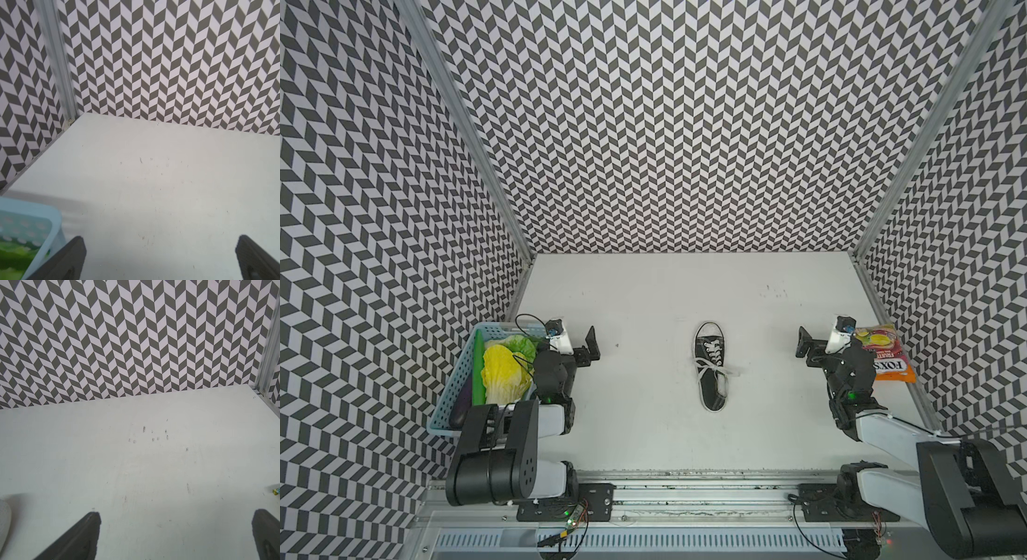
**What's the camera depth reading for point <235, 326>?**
379 mm

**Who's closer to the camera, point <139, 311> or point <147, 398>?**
point <139, 311>

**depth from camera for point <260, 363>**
418 mm

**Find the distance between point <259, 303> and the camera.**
347 mm

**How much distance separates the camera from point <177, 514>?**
206 mm

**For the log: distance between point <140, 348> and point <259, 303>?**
304 mm

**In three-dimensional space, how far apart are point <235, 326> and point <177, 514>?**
431 mm

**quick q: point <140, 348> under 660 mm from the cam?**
yep

